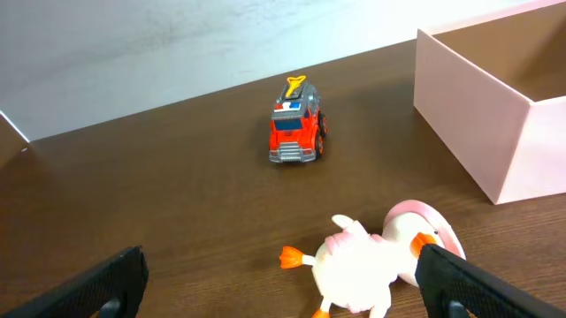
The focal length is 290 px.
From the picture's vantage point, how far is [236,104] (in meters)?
0.526

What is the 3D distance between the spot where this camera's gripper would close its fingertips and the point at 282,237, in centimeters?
18.7

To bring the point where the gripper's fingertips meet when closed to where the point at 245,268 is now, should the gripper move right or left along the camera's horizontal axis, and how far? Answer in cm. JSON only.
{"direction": "left", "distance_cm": 3.4}

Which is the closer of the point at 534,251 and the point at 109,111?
the point at 534,251

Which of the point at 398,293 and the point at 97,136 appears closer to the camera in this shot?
the point at 398,293

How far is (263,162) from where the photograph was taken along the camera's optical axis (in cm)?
37.4

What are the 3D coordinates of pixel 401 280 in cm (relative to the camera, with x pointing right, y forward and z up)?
(9.1, 22.0, -9.3)

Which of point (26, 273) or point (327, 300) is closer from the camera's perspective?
point (327, 300)

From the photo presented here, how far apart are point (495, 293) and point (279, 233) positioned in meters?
0.229

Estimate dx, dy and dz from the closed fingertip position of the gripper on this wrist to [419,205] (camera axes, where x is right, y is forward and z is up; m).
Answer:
(0.104, 0.121, -0.001)

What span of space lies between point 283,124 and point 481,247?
0.711 ft

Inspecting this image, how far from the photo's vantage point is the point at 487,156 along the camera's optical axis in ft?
0.817

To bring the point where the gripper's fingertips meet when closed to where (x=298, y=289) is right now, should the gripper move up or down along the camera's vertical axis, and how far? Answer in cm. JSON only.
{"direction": "down", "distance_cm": 7.2}

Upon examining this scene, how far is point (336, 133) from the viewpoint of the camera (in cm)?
38.6

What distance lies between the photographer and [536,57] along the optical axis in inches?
13.82

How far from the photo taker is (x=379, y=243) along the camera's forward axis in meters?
0.201

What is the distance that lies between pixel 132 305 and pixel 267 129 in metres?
0.361

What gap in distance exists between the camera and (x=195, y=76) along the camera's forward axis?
0.580 metres

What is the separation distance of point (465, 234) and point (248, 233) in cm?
19.5

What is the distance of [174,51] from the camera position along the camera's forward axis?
0.548 metres

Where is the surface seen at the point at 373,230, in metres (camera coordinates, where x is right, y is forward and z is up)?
(0.081, 0.259, -0.064)

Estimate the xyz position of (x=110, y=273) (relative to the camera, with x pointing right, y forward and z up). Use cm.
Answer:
(-4.7, 7.6, -3.1)

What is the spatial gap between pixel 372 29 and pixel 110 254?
0.559m

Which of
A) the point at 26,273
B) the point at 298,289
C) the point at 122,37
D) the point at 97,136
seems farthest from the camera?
the point at 97,136

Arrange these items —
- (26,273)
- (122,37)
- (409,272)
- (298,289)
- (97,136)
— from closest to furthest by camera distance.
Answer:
(409,272) → (298,289) → (26,273) → (122,37) → (97,136)

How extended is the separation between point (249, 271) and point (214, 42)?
0.444 metres

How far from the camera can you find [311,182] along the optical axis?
0.325 meters
